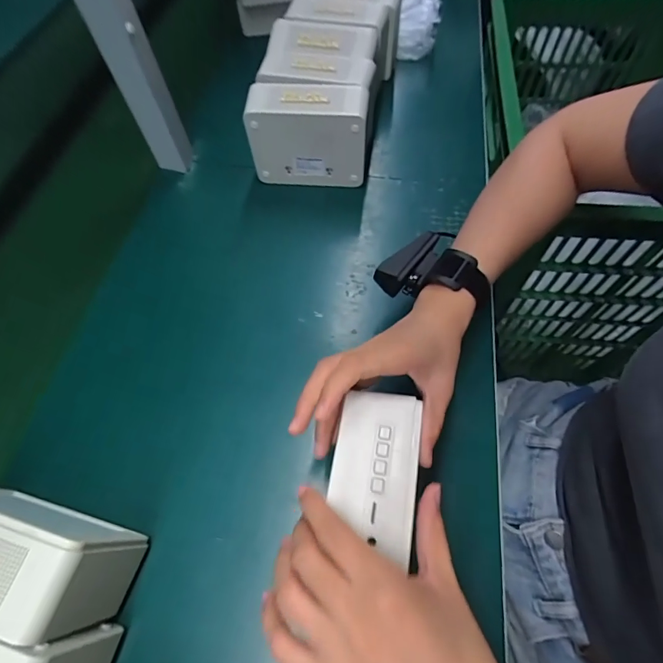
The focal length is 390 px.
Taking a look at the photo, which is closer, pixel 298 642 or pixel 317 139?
pixel 298 642

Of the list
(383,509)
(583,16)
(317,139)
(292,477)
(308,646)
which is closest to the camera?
(308,646)

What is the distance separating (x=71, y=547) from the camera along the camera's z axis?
237mm

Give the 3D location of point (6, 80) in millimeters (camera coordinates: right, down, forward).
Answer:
(-449, -347, 538)

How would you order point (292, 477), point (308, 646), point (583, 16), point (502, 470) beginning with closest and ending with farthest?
point (308, 646), point (292, 477), point (502, 470), point (583, 16)

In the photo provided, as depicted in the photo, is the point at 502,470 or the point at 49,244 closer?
the point at 502,470

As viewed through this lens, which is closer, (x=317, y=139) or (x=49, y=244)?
(x=317, y=139)

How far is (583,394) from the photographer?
437mm

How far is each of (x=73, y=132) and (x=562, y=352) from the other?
856 millimetres

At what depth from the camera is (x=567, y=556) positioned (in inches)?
13.06

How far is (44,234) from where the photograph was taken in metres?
0.62

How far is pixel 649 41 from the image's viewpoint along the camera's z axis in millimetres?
610

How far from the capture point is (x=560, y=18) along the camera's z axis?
59.9 centimetres

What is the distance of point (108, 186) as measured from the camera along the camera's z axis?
587 millimetres

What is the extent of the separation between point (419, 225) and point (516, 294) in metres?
0.16

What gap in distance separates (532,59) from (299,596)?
84.3cm

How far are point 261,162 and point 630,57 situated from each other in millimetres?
634

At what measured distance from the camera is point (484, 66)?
645mm

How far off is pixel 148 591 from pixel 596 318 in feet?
2.04

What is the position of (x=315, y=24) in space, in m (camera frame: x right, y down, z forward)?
(-0.020, -0.395, 0.502)

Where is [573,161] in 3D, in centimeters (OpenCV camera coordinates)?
(21.5, -15.1, 34.5)

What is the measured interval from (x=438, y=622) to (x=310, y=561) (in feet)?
0.23

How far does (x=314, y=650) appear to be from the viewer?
7.81 inches
